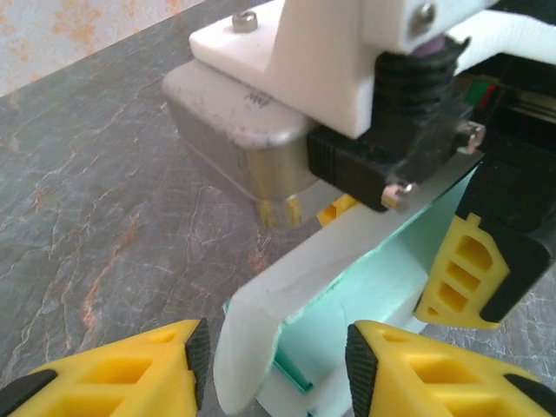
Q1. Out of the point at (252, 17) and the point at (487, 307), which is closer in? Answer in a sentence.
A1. The point at (252, 17) is nearer the lens.

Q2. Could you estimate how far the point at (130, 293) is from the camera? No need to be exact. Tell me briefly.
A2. Close to 9 in.

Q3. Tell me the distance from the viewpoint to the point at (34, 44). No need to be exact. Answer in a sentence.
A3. That's 15 in.

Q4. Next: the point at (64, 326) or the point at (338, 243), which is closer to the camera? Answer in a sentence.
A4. The point at (338, 243) is closer to the camera.

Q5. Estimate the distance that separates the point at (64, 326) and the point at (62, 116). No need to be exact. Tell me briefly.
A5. 9 in or so.

